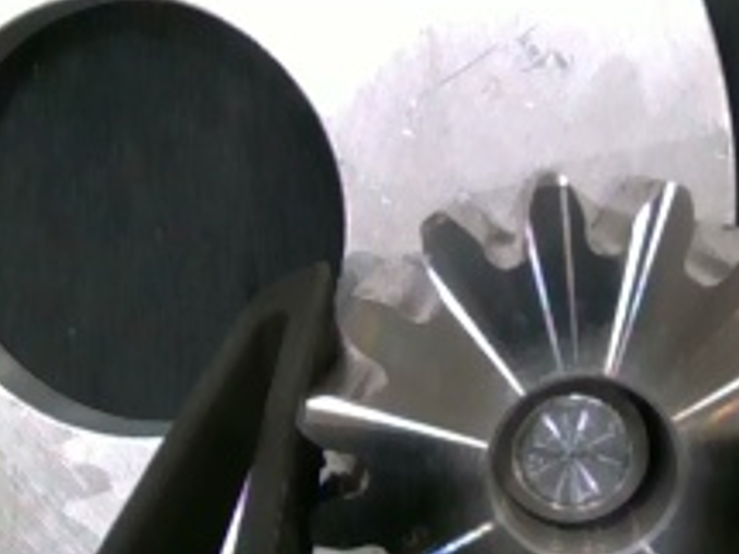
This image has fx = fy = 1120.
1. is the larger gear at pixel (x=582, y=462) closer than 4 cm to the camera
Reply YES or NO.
NO
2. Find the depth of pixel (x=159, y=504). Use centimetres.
9.0 cm
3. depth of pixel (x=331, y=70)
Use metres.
0.126 m
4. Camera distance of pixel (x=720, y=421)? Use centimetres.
9.1 cm
